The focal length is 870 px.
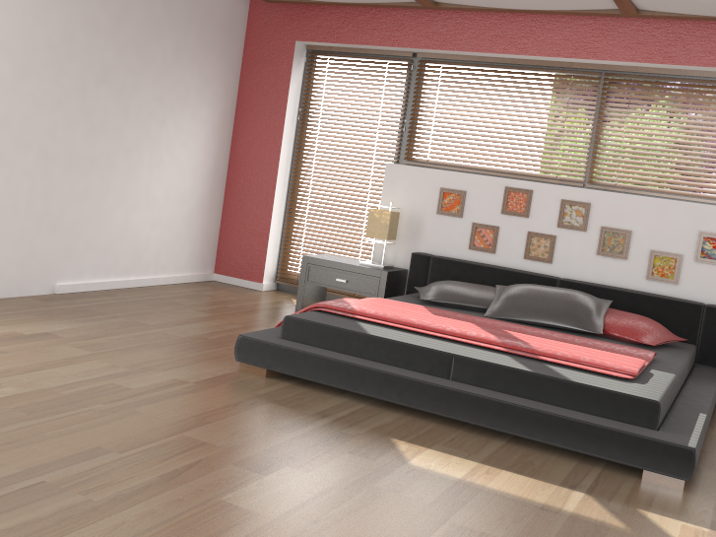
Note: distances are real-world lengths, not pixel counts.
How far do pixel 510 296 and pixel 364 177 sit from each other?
6.58 ft

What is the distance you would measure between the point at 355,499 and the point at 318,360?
4.41ft

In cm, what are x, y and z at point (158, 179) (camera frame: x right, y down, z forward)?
(-153, -68, 661)

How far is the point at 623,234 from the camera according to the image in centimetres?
602

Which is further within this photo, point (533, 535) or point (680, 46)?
point (680, 46)

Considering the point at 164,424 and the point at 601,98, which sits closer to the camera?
the point at 164,424

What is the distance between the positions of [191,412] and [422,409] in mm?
1070

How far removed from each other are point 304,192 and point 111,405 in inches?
157

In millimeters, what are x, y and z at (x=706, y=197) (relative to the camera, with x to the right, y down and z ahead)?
(2364, -485, 6053)

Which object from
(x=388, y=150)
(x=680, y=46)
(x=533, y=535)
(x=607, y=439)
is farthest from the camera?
(x=388, y=150)

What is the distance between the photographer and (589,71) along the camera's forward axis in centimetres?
638

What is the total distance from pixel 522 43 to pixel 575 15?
48cm

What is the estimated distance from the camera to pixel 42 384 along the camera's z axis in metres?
3.71

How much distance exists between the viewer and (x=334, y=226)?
285 inches

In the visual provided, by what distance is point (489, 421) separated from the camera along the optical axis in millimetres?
3921

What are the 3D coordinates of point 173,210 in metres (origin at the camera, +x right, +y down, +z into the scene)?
(-1.46, -0.46, 6.86)

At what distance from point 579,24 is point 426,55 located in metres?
1.21

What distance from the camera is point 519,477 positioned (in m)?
3.48

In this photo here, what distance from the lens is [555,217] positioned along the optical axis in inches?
244

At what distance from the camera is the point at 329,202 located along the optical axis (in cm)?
726

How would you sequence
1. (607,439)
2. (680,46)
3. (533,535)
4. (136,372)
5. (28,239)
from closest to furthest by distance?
1. (533,535)
2. (607,439)
3. (136,372)
4. (28,239)
5. (680,46)

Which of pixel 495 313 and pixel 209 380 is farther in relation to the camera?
pixel 495 313

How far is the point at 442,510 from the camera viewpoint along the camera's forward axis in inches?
118
